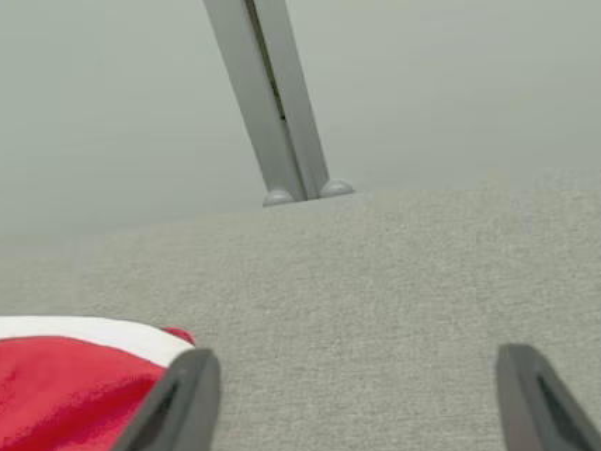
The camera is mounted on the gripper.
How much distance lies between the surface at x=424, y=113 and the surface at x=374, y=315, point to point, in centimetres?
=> 44.3 cm
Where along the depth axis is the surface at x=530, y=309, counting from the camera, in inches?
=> 12.2 in
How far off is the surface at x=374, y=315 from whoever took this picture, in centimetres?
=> 33.3 cm
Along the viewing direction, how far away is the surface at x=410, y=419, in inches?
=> 10.6 in
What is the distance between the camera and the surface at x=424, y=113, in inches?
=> 29.0 in
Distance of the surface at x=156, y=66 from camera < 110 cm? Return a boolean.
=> True
